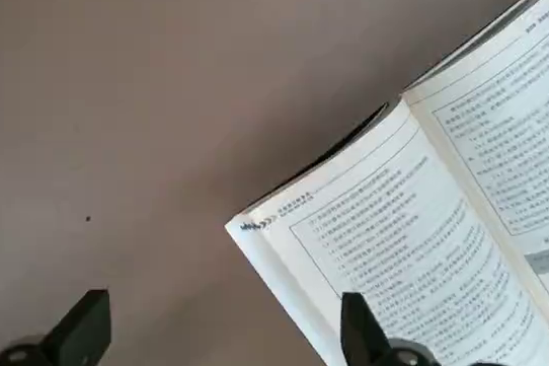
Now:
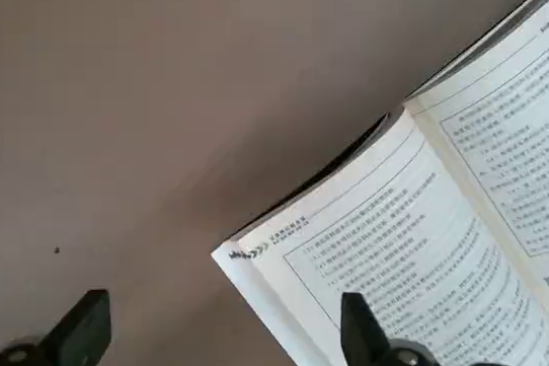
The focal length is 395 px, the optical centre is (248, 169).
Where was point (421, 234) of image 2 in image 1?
[413, 211]
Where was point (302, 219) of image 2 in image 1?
[307, 194]
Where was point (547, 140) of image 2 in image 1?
[529, 130]
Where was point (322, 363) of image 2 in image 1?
[322, 326]
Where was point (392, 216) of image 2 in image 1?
[387, 194]
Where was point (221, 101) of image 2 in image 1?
[236, 89]
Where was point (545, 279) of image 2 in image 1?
[524, 255]
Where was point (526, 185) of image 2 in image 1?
[509, 170]
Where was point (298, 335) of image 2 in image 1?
[300, 300]
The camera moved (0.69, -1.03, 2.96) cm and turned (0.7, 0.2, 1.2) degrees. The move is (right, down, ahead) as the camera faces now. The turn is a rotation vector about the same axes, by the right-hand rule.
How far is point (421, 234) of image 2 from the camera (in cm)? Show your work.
Same point in image 1: (413, 211)
Lens distortion: small
With the camera's turn undone = (413, 211) rotated by (-0.7, -0.2, -1.2) degrees = (412, 212)
Shift in y = 212 - 234 = -22 px
Pixels from centre = 212 - 169 = 43 px
Depth = (focal length * move down - pixels from centre * move ahead) / shift = (395 * (-1.03) - 43 * 2.96) / (-22) = (-406.85 - 127.28) / (-22) = -534.13 / (-22) = 24.3 cm
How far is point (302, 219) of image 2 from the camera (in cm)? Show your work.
Same point in image 1: (307, 194)
Lens distortion: small
With the camera's turn undone = (307, 194) rotated by (-0.7, -0.2, -1.2) degrees = (306, 198)
Shift in y = 198 - 219 = -21 px
Pixels from centre = 198 - 169 = 29 px
Depth = (focal length * move down - pixels from centre * move ahead) / shift = (395 * (-1.03) - 29 * 2.96) / (-21) = (-406.85 - 85.84) / (-21) = -492.69 / (-21) = 23.5 cm
